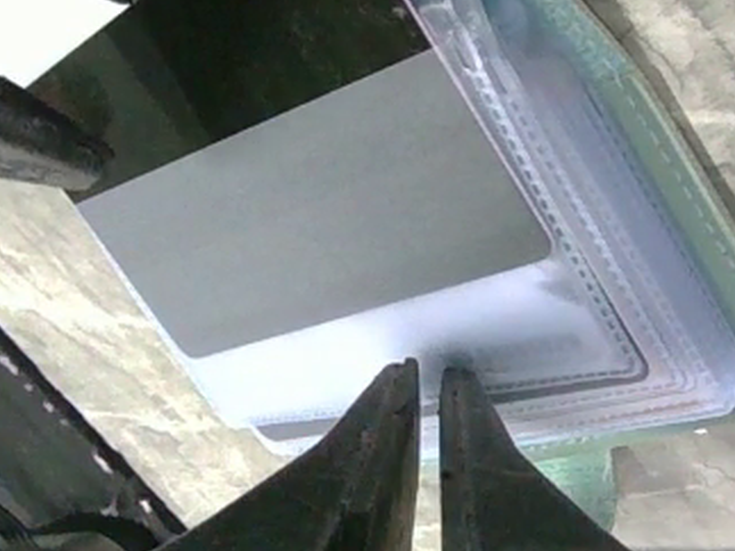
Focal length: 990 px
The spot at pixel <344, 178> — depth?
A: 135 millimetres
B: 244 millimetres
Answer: A
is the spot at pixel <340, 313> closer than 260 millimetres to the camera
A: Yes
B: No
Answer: A
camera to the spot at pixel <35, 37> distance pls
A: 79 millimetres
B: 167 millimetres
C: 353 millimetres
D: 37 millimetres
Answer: B
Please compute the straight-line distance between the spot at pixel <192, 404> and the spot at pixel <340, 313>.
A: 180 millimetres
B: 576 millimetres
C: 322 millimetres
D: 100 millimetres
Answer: D
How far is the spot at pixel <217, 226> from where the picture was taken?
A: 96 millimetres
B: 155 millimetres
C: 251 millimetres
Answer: B
